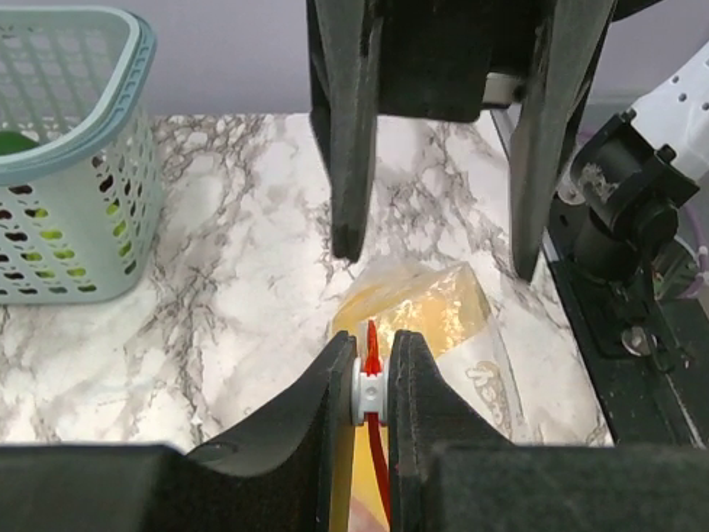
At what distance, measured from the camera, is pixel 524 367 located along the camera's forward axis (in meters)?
0.457

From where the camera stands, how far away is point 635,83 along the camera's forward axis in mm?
713

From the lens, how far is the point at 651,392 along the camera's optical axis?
1.440ft

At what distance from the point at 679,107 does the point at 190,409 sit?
0.418 metres

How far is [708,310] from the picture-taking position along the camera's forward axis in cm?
49.1

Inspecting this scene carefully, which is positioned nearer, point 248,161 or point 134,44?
point 134,44

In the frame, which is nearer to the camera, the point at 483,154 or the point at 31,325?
the point at 31,325

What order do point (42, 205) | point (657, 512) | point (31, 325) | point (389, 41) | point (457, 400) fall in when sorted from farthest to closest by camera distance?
point (31, 325), point (42, 205), point (389, 41), point (457, 400), point (657, 512)

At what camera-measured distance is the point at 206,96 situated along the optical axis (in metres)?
0.689

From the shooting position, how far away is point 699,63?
0.376 meters

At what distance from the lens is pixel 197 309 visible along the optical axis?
492 mm

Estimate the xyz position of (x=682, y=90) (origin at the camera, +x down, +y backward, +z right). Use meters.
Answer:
(-0.125, -0.385, 0.233)

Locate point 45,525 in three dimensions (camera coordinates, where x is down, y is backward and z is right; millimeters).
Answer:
(14, -32, -17)

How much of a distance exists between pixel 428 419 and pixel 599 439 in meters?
0.389

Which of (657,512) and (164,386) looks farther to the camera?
(164,386)

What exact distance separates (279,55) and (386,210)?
23.4 centimetres

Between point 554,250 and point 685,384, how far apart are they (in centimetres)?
16.7

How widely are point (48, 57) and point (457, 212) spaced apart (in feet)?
1.264

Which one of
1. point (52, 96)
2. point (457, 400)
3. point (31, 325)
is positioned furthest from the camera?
point (52, 96)

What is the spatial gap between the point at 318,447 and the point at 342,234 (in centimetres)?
7.5

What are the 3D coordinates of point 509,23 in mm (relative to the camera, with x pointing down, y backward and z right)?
(-76, -176, 49)

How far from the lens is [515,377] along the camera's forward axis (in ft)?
1.479

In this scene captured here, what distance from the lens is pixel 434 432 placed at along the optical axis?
0.264ft
